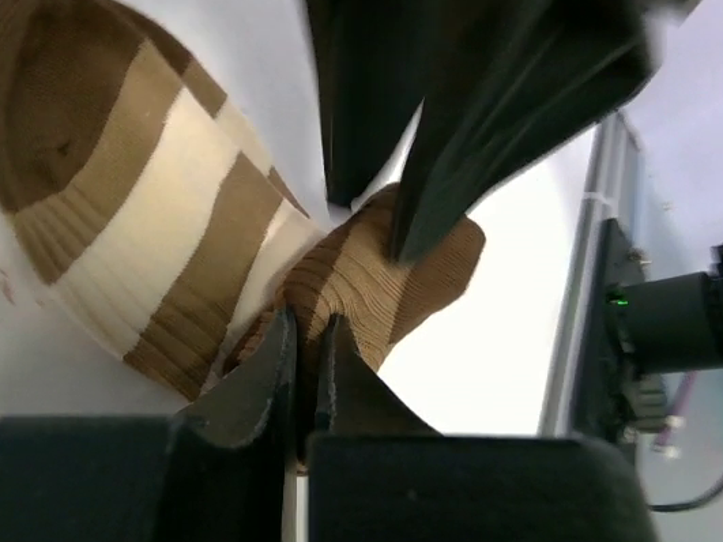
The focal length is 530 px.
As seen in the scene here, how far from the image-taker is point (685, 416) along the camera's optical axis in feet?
1.56

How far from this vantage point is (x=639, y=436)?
37.3 cm

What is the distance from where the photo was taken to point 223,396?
86 millimetres

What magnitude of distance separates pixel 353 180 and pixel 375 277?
2.9cm

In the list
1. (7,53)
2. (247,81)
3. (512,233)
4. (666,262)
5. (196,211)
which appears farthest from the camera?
(666,262)

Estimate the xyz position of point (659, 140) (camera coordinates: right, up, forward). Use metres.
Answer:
(0.318, 0.139, 0.576)

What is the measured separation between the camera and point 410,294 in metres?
0.16

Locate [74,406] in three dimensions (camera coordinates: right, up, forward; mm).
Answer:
(-69, -33, 125)

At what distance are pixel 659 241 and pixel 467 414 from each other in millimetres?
411

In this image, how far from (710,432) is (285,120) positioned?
0.53 metres

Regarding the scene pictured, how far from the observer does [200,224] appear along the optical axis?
15.5cm

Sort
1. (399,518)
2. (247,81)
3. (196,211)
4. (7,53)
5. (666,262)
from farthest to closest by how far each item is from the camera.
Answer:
(666,262)
(247,81)
(196,211)
(7,53)
(399,518)

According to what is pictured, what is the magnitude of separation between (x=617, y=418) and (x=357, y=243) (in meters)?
0.27

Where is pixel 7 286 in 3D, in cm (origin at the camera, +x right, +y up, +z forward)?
(-8.3, -0.4, 12.0)

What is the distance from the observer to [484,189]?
145 millimetres

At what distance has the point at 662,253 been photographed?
0.54 meters

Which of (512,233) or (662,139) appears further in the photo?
(662,139)

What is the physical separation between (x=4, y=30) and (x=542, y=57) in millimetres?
129

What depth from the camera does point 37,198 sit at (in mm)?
124

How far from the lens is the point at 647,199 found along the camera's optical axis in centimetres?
55.6

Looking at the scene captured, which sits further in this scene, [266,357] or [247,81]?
[247,81]

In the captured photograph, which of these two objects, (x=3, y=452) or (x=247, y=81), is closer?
(x=3, y=452)
